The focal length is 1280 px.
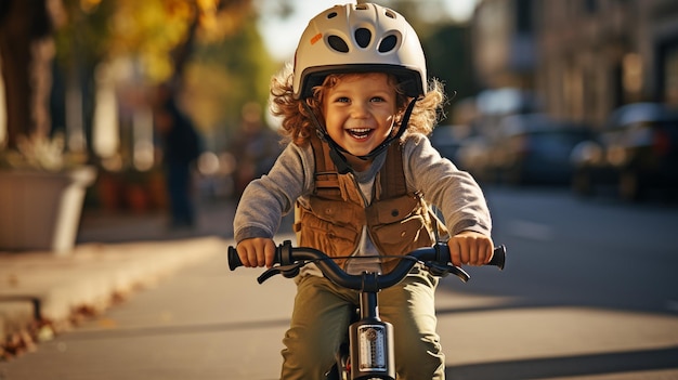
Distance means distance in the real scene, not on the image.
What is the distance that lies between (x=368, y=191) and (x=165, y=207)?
68.7ft

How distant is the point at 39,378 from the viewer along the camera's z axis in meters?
6.66

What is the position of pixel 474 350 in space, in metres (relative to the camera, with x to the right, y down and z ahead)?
(0.77, 0.91, 7.30)

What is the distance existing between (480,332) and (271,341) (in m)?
1.32

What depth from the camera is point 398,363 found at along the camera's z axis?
12.9 feet

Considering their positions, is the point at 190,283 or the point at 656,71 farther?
the point at 656,71

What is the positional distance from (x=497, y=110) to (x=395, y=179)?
2229 inches

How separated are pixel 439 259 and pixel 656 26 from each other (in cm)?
3480

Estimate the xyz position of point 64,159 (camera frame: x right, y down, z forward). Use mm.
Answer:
(-3044, -336, 14227)

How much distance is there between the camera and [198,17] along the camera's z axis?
1184 centimetres

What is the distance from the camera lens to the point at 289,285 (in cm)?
1143

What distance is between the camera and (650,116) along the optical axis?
21.4 meters

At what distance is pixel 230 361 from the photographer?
279 inches

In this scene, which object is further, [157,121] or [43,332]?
[157,121]

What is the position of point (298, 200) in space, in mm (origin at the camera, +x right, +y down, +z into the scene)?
(-140, 37, 4414)

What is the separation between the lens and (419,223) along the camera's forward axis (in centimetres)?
426

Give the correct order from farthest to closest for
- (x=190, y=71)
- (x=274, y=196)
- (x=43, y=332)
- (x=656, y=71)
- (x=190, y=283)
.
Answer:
(x=190, y=71) → (x=656, y=71) → (x=190, y=283) → (x=43, y=332) → (x=274, y=196)

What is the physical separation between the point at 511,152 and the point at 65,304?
2302 cm

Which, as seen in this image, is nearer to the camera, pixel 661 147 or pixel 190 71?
pixel 661 147

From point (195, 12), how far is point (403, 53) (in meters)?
8.69

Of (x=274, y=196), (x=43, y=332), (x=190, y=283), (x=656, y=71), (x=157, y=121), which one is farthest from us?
(x=656, y=71)

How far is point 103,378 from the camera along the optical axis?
6672 millimetres

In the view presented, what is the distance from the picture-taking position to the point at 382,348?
11.7 ft
